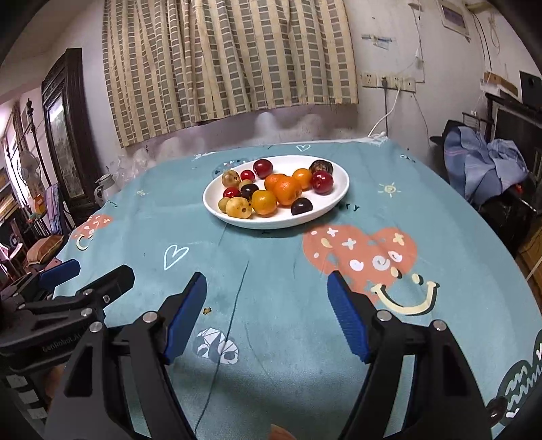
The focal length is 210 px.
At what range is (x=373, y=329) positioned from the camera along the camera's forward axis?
6.7 centimetres

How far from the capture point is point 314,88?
77.0cm

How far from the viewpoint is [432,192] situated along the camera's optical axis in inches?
11.37

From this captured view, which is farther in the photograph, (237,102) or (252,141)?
(252,141)

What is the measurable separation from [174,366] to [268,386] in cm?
8.9

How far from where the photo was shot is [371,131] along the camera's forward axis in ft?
2.928

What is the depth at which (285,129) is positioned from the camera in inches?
41.44

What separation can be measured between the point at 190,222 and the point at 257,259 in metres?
0.161

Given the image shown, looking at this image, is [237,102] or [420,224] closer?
[420,224]

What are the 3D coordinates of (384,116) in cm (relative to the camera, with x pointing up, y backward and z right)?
(55.7, -88.4, 62.1)

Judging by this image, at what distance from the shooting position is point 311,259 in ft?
0.776

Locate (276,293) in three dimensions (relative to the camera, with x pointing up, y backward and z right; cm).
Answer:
(-7.4, -20.4, 0.8)

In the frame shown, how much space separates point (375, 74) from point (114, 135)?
1719 mm

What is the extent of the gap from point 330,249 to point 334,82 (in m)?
0.904

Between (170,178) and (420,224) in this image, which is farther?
(170,178)

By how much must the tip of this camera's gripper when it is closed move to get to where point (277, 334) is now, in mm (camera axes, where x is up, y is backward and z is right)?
(-64, -37, 7)

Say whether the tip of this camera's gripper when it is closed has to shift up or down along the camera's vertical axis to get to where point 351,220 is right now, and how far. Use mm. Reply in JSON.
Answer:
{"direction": "up", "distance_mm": 38}

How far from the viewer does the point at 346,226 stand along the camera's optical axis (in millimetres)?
275

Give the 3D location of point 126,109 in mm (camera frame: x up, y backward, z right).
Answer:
(713, -955, -908)

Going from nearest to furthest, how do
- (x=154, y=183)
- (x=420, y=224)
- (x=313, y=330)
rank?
1. (x=313, y=330)
2. (x=420, y=224)
3. (x=154, y=183)

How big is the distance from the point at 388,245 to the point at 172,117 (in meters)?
1.129

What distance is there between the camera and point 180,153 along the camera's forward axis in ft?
3.853

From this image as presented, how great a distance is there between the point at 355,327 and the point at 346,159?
45.4 centimetres

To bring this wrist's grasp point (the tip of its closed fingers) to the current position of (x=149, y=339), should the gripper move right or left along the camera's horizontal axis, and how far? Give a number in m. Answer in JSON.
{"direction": "left", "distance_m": 0.045}

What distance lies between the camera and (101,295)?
84 mm

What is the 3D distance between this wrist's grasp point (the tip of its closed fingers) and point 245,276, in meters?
0.109

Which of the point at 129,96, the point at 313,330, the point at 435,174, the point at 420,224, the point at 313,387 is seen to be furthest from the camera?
the point at 129,96
